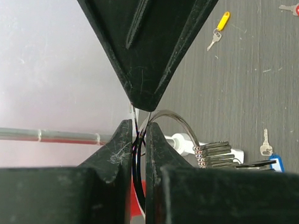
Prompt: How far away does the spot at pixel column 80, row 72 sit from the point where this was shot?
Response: 74.2 centimeters

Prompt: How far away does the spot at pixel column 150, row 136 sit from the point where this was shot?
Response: 11.4 centimeters

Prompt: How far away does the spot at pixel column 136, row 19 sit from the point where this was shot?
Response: 9.9 centimeters

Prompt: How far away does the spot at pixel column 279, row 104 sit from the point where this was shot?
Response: 47.9 centimeters

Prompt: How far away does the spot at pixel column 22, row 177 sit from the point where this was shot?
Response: 3.5 centimeters

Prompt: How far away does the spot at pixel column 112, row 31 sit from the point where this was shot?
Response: 10.3 centimeters

